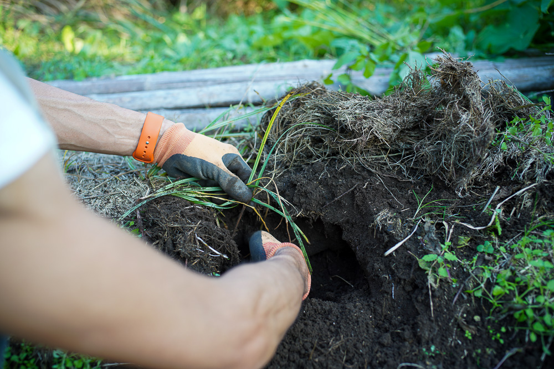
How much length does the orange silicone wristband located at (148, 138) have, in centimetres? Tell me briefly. Roughly 7.4 cm at its longest.
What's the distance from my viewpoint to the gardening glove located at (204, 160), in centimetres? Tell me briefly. That's 56.2 cm.
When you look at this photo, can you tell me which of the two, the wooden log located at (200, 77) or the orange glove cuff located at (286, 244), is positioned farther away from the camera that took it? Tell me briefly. It would be the wooden log.
